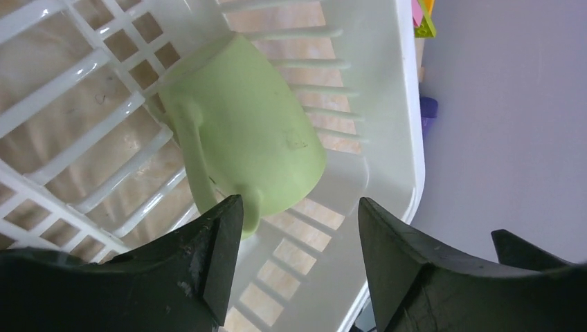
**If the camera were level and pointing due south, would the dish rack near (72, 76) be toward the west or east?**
East.

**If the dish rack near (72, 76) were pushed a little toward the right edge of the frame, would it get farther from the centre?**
No.

